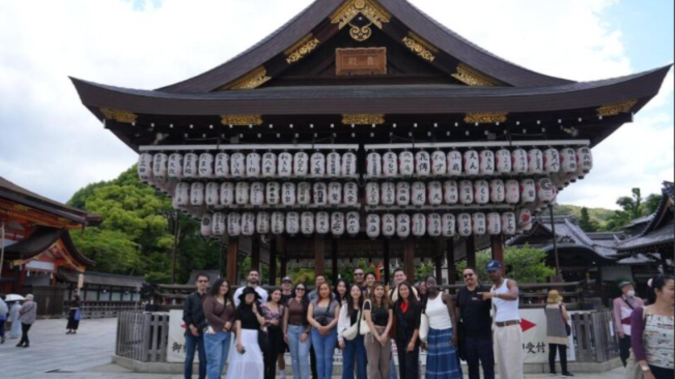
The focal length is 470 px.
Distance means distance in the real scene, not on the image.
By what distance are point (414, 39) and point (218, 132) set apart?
595 cm

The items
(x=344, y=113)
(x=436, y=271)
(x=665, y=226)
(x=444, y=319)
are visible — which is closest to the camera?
(x=444, y=319)

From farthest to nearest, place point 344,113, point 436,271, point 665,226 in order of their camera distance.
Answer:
point 665,226 > point 436,271 > point 344,113

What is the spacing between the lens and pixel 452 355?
716cm

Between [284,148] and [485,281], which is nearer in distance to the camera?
[284,148]

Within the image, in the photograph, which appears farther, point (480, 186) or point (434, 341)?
point (480, 186)

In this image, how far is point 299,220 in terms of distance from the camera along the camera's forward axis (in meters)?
11.9

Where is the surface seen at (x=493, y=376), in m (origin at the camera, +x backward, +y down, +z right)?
(-7.03, 2.82, 2.35)

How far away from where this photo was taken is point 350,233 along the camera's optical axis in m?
11.9

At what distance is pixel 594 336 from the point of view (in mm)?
10211

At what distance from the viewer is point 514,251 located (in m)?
30.6

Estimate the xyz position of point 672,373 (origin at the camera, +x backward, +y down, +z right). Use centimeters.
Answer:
(-453, 179, 326)

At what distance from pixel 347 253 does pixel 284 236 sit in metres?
3.43

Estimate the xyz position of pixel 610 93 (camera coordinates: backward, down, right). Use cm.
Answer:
(-1086, -223, 638)

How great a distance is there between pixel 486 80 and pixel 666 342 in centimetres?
944

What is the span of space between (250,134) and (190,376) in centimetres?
623

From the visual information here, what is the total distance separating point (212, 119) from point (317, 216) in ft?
11.6

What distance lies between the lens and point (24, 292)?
1035 inches

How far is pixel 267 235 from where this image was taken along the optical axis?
45.1ft

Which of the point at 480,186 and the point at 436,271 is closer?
the point at 480,186

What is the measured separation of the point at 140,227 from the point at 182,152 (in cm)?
3510

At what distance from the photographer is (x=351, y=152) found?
11.8 m

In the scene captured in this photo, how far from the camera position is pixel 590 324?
10.2 m
